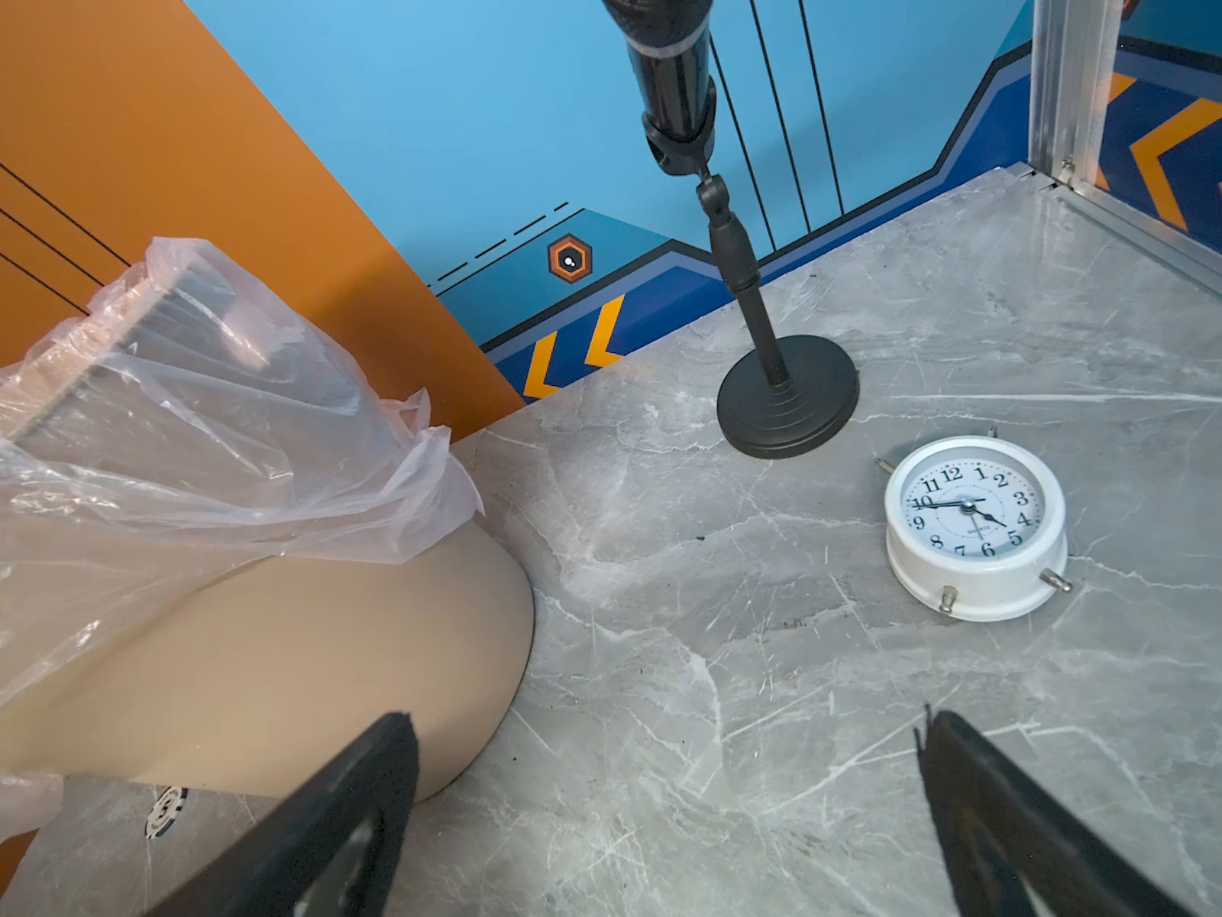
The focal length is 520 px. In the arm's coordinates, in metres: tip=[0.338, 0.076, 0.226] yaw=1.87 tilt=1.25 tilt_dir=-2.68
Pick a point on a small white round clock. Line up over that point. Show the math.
Small white round clock: at (971, 501)
Going straight down, the gripper lands at: (863, 861)
Error right in the picture ≈ 0.097 m
Error up in the picture ≈ 0.132 m
Picture right, in the arm's axes = (cos(yaw), sin(yaw)) = (cos(1.87), sin(1.87)) = (-0.295, 0.956)
Picture up, in the arm's axes = (-sin(yaw), cos(yaw)) = (-0.956, -0.295)
Move = error right × picture right + error up × picture up = 0.097 × (-0.295, 0.956) + 0.132 × (-0.956, -0.295) = (-0.155, 0.054) m
New position = tip + move = (0.338, 0.076) + (-0.155, 0.054) = (0.183, 0.130) m
Length of the move = √((-0.155)² + 0.054²) = 0.164 m
Lined up before the move (within 0.02 m)? 0.164 ≥ 0.02, so no
